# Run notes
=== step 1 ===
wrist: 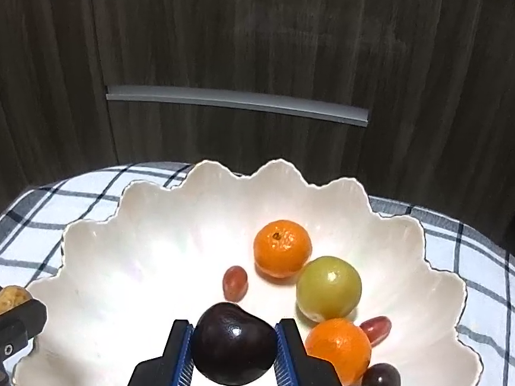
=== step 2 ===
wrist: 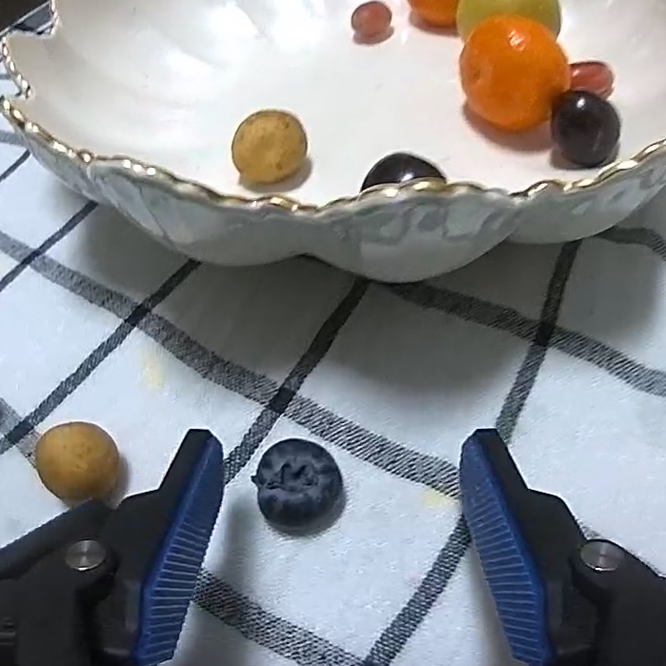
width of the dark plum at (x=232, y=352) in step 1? About 3 cm across.
